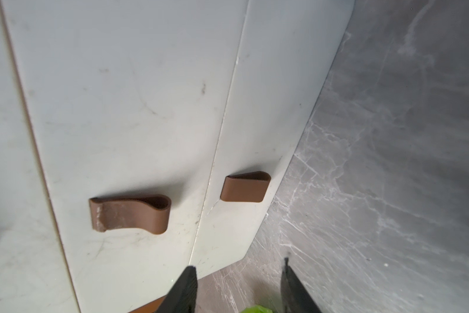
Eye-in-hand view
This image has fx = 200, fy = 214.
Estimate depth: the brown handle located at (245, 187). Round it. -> 15 cm
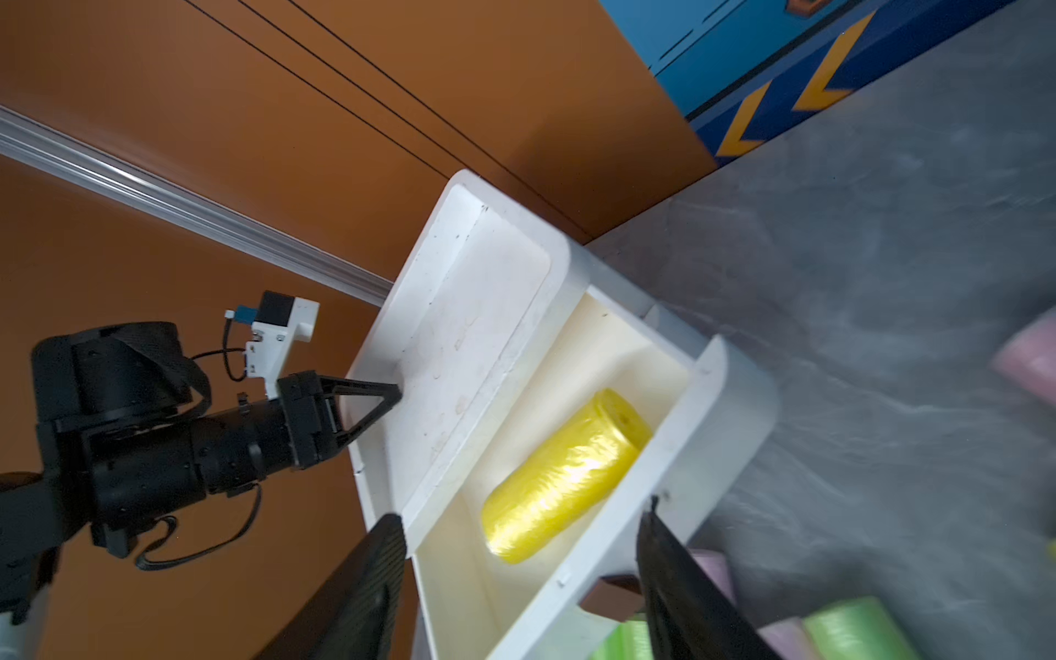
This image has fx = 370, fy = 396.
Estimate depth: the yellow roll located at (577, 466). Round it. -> 23 cm
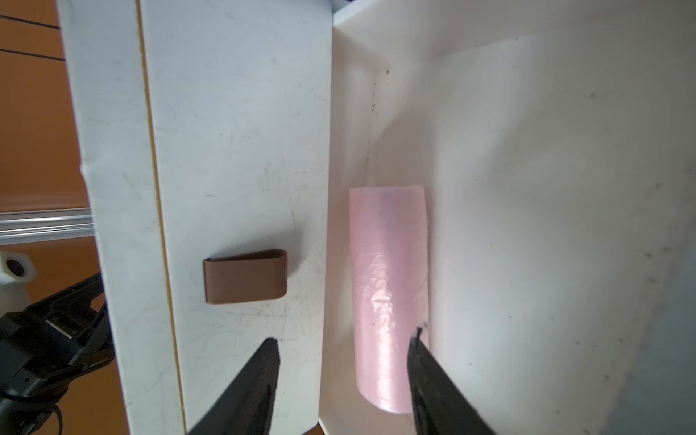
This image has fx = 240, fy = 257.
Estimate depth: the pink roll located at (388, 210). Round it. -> 14 cm
